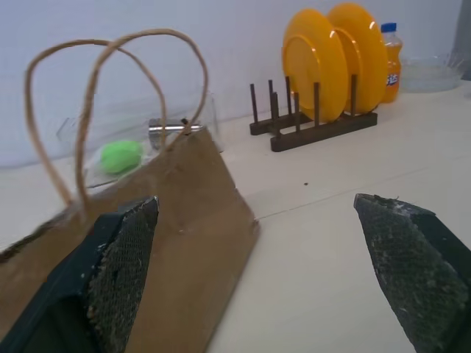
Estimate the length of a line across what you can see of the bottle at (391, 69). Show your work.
Physical span ≈ 15.3 cm
Edges: (391, 23), (392, 101)
Span in pixels = √((392 - 391)² + (101 - 23)²) = 78 px
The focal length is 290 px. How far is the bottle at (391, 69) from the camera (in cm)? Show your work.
Depth = focal length · physical span / span in pixels = 290 · 15.3 / 78 = 56.9 cm
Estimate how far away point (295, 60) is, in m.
0.506
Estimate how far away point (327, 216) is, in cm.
31.3
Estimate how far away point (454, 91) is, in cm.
63.2
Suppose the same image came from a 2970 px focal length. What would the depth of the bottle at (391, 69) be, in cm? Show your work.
Depth = focal length · physical span / span in pixels = 2970 · 15.3 / 78 = 582.6 cm
